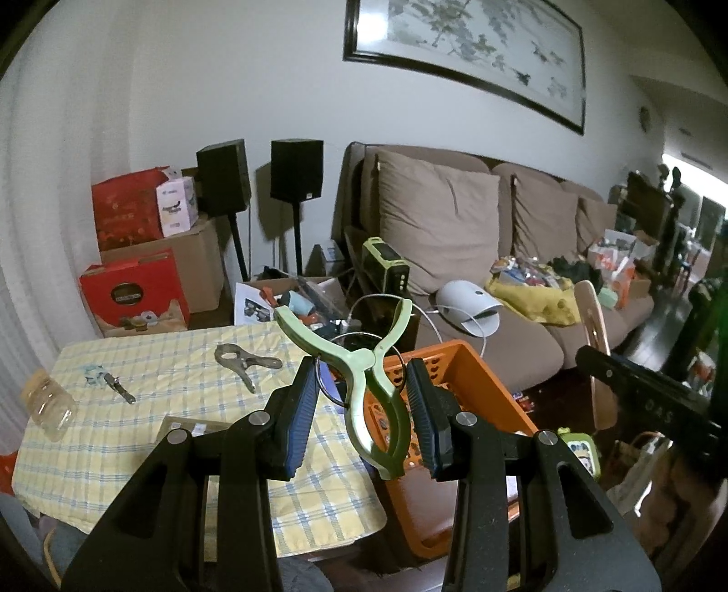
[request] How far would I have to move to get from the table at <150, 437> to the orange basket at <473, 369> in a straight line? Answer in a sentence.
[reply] The distance of the table at <150, 437> from the orange basket at <473, 369> is about 52.1 cm.
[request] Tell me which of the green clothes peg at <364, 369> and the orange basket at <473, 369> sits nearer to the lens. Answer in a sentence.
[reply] Of the green clothes peg at <364, 369> and the orange basket at <473, 369>, the lower depth value goes to the green clothes peg.
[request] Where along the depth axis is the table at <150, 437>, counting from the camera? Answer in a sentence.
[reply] Relative to the camera, the table at <150, 437> sits at a depth of 25.2 cm.
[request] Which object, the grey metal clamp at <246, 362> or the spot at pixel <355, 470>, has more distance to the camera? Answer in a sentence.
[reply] Out of the grey metal clamp at <246, 362> and the spot at pixel <355, 470>, the one further from the camera is the grey metal clamp at <246, 362>.
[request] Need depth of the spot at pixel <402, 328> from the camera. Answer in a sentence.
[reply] Along the camera's viewing axis, the spot at pixel <402, 328> is 12.7 cm out.
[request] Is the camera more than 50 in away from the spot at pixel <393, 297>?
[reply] no
